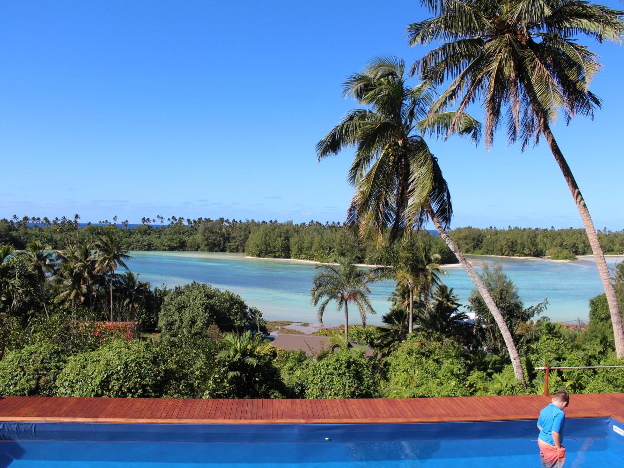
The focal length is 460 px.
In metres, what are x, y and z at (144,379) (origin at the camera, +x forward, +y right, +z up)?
(6.81, -2.46, -2.14)

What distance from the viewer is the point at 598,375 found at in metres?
7.75

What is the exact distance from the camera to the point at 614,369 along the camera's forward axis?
7771 mm

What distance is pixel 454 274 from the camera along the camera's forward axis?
6814cm

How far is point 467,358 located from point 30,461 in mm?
8421

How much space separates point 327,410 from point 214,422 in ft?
4.96

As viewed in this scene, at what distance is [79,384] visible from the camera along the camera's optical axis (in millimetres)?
6694

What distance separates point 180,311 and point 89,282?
5876 mm

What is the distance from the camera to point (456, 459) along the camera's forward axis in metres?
5.81

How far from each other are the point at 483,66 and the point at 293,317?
31454mm

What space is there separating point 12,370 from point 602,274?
386 inches

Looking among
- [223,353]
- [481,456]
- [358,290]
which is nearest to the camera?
[481,456]

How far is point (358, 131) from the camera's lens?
8775mm

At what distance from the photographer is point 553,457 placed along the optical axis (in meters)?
4.47

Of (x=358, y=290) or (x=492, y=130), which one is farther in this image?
(x=358, y=290)

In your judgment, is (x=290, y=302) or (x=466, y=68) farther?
(x=290, y=302)

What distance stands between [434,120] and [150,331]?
96.1 ft

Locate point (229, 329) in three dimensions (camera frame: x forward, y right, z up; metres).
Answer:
(29.12, -5.16, -6.00)

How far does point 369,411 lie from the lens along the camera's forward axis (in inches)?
246

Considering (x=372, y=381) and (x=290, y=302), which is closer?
(x=372, y=381)

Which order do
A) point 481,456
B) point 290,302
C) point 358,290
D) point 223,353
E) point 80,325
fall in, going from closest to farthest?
point 481,456 < point 223,353 < point 80,325 < point 358,290 < point 290,302

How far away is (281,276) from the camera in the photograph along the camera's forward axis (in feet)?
210

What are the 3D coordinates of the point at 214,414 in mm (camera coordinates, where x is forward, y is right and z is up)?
(6007, -1270, -2334)
